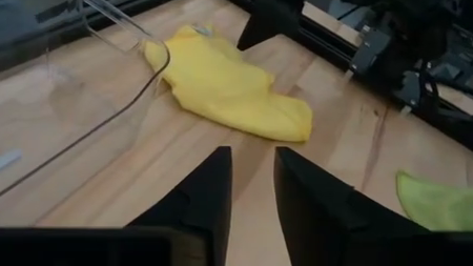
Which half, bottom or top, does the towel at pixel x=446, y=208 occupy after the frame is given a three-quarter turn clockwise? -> Top
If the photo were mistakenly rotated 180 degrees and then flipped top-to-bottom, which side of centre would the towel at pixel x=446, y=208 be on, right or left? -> Left
